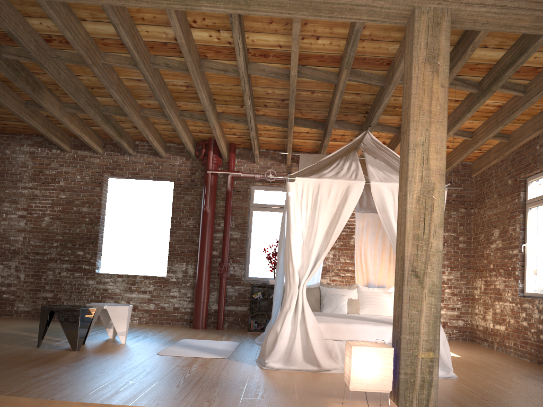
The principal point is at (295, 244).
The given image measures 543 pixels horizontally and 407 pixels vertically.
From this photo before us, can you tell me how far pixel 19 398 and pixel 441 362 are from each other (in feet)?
12.9

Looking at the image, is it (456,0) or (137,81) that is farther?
(137,81)

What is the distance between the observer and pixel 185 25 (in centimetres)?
478

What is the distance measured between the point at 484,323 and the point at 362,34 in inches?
212

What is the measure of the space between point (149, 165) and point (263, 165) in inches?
84.0

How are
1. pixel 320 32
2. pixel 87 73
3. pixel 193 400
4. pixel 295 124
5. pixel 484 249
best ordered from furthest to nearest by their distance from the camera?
pixel 484 249, pixel 295 124, pixel 87 73, pixel 320 32, pixel 193 400

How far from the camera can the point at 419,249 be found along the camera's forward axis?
3.48 m

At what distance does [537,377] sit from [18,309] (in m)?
8.37

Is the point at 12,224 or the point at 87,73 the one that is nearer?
the point at 87,73

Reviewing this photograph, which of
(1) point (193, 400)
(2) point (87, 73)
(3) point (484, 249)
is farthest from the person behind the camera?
(3) point (484, 249)

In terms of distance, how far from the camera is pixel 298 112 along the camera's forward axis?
7036 mm

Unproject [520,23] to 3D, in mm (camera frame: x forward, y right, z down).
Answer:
(3779, 1820, -1786)

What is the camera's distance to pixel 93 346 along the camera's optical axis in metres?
5.73

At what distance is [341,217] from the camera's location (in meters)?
5.16

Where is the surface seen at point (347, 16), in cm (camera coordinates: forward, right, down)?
(382, 42, -186)

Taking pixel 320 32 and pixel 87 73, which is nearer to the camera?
pixel 320 32

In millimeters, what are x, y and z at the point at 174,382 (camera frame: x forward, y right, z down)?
(4100, -1047, 1214)

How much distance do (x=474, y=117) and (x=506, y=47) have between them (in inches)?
74.3

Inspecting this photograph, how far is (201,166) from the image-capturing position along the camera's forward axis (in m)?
8.75

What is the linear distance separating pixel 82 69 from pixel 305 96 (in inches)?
115

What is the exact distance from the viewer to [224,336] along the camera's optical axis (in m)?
7.44

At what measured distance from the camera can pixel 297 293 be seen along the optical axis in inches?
201

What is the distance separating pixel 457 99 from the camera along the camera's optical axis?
633 cm
